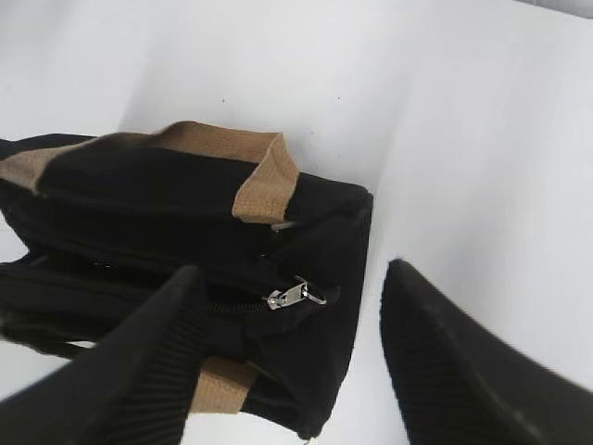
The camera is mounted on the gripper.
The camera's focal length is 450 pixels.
point (33, 78) range from camera - 433 mm
point (60, 337) observed depth - 228 mm
Euclidean point (33, 78)–point (381, 207) - 346 mm
depth order point (185, 409) vs point (496, 313) - farther - Point (496, 313)
extra camera distance point (381, 207) compared to point (5, 303) - 163 mm
point (177, 404) observed depth - 96 mm
Euclidean point (60, 337)–point (496, 313) - 312 mm
Euclidean point (177, 404)–point (185, 409) - 8 mm
